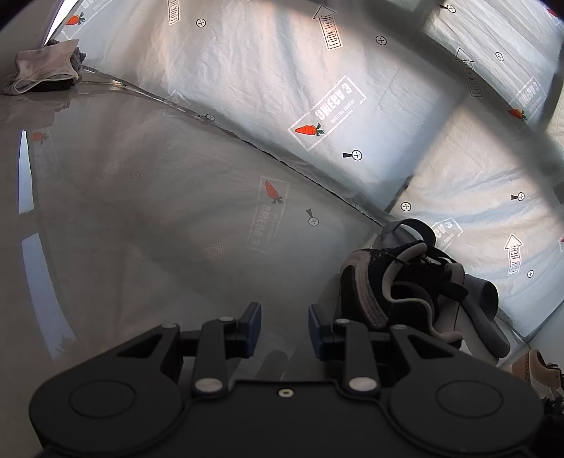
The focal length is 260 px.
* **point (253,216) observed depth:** 405 millimeters
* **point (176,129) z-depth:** 494 millimeters
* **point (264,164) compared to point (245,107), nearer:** point (264,164)
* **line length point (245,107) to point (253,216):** 397 millimeters
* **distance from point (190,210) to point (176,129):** 264 millimeters
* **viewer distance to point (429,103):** 511 millimeters
